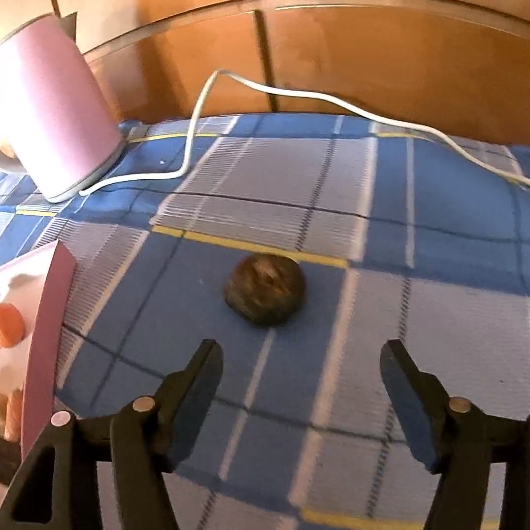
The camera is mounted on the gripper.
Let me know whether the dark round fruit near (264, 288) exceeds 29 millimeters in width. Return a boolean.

True

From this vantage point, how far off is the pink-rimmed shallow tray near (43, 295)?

16.3 centimeters.

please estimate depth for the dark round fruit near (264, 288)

17.1 centimeters.

